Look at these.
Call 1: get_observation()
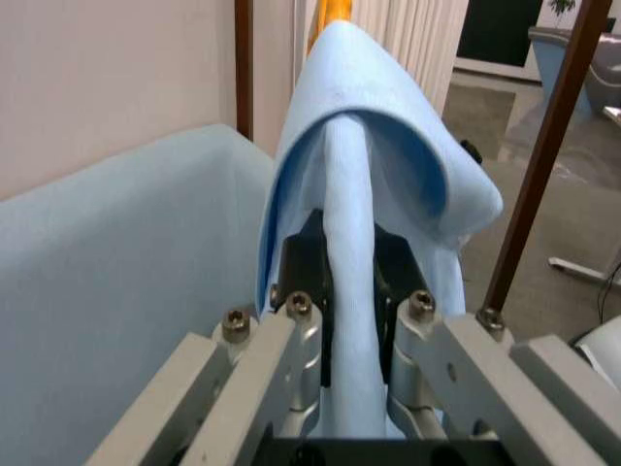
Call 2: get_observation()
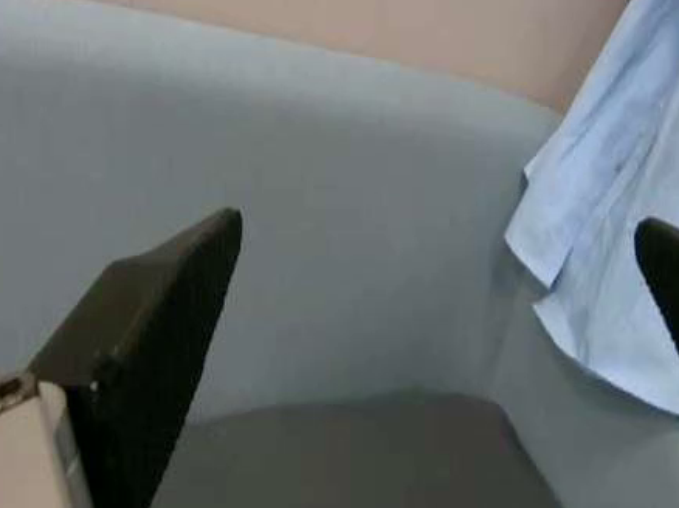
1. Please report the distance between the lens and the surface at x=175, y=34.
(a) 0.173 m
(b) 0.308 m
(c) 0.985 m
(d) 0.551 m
d
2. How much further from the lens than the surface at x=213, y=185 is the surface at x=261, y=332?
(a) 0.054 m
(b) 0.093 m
b
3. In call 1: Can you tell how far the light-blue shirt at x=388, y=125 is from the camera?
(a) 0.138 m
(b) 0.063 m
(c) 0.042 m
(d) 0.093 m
a
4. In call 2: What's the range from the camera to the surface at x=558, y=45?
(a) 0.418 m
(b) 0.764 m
b
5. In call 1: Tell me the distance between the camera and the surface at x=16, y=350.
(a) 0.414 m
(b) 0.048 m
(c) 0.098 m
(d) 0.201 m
a
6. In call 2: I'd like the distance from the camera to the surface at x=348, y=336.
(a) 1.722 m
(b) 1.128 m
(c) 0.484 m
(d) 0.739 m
d
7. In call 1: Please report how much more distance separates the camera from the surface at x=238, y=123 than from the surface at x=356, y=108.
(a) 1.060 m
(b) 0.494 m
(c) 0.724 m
c
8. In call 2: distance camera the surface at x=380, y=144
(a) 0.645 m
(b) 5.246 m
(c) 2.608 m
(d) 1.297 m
a
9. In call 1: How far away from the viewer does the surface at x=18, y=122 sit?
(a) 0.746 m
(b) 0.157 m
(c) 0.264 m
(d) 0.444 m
d
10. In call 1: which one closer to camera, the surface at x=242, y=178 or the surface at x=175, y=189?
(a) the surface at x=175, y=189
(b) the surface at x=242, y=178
a
